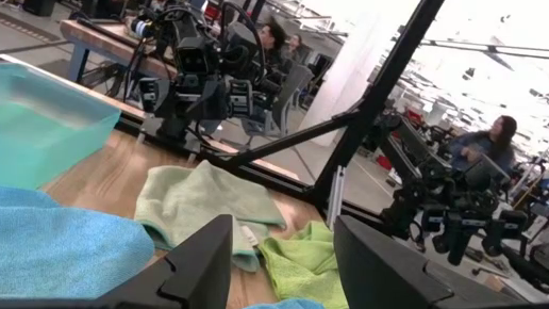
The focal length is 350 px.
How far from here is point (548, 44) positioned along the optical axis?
3.935 m

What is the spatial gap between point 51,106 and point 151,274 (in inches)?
25.85

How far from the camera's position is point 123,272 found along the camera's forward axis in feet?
1.003

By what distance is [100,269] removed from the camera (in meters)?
0.295

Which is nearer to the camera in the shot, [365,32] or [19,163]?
[19,163]

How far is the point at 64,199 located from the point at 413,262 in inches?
17.30

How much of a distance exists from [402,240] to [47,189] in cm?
81.7

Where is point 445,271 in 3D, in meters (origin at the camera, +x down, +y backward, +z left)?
(0.024, -0.070, -0.035)

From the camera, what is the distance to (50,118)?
0.580 meters

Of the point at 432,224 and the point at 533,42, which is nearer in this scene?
the point at 432,224

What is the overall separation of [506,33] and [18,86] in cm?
488.5

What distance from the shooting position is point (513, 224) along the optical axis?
0.710 meters

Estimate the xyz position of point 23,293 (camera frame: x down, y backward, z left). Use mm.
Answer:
(113, -264, 205)

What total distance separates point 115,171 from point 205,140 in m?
0.260

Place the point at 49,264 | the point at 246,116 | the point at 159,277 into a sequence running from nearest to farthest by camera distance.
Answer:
the point at 159,277, the point at 49,264, the point at 246,116

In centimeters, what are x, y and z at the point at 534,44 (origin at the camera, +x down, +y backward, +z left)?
(-121.6, -399.7, -287.9)

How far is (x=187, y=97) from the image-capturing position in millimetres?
582

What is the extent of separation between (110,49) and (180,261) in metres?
1.770

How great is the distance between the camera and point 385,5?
4.341 m

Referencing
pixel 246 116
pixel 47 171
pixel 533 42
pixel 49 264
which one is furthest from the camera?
pixel 533 42

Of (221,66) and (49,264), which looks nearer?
(49,264)

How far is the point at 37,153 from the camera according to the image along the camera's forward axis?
366 mm

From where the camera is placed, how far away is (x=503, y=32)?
4.140m
